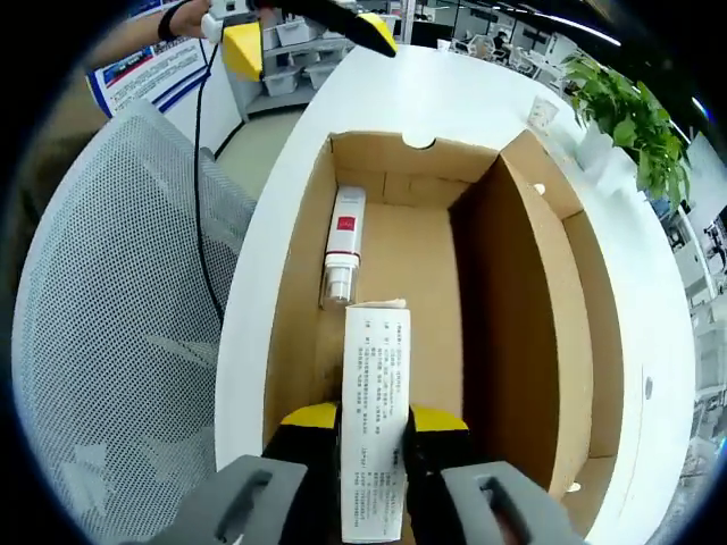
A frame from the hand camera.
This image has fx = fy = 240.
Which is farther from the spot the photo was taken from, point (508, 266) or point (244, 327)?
Point (244, 327).
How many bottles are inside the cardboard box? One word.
One
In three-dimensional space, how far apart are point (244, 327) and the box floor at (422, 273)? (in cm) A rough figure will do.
About 17 centimeters.
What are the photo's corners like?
Dark and rounded off
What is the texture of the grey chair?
It has a fine mesh texture full of tiny holes.
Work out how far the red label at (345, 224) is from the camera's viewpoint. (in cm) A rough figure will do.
About 20 centimeters.
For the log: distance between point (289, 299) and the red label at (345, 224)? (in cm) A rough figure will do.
About 10 centimeters.
